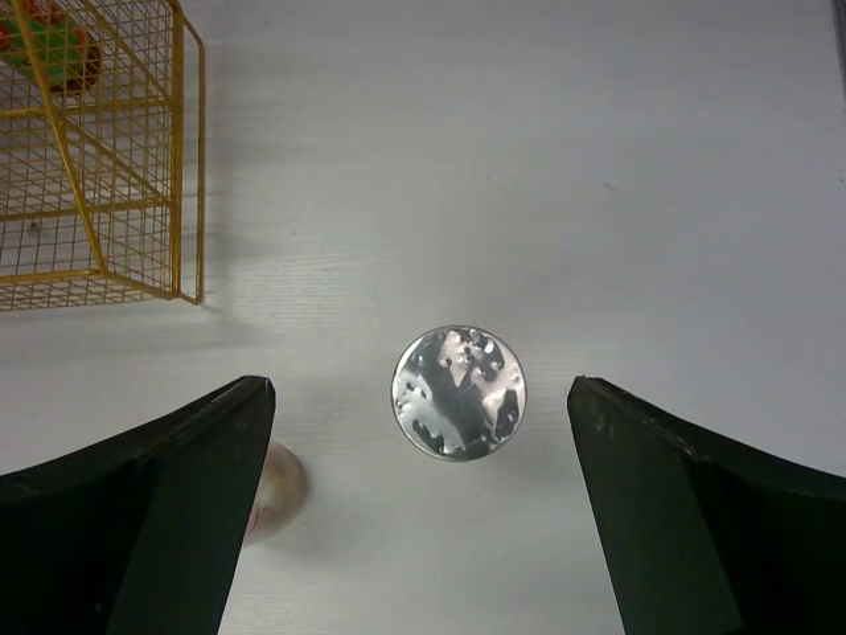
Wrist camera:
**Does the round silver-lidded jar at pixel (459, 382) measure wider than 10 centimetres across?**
No.

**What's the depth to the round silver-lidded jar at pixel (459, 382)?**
21.7 centimetres.

